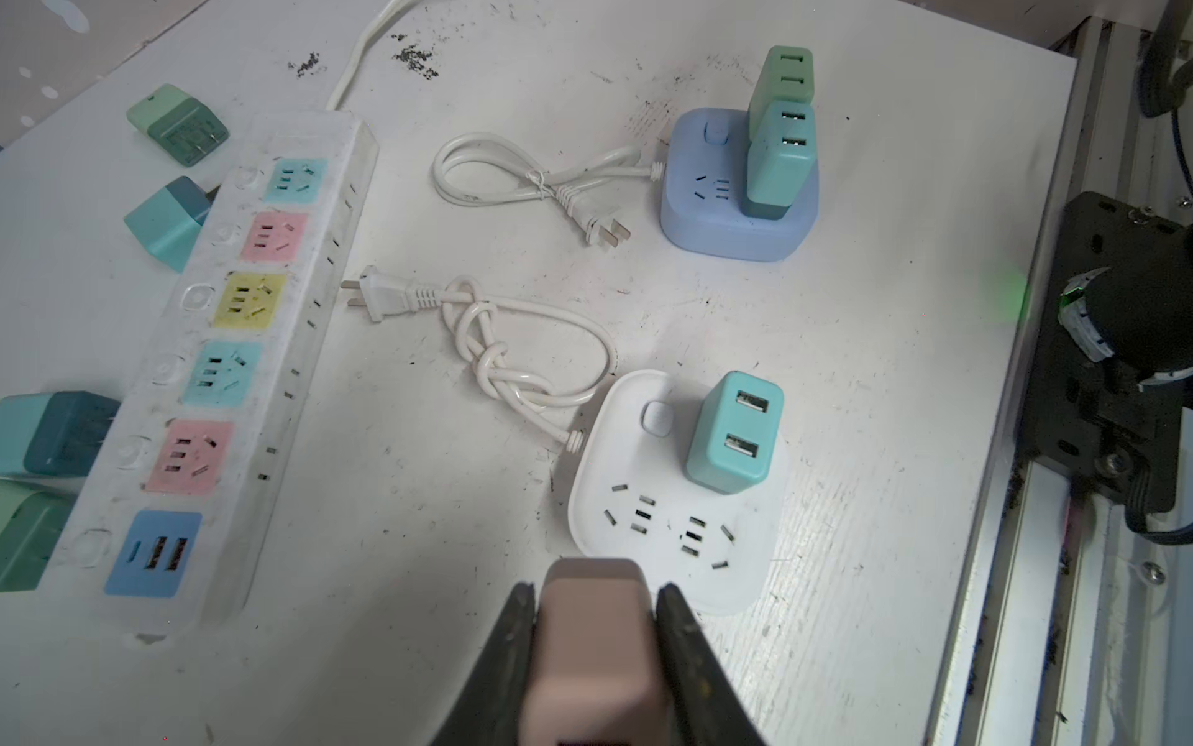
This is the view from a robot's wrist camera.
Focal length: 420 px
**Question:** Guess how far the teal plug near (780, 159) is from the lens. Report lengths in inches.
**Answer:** roughly 9 inches

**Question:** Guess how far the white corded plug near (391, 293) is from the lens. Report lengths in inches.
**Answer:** roughly 10 inches

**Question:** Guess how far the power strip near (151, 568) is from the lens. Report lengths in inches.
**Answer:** roughly 8 inches

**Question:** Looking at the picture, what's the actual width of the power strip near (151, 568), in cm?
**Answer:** roughly 9 centimeters

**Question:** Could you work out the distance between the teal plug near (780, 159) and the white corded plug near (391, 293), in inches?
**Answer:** roughly 9 inches

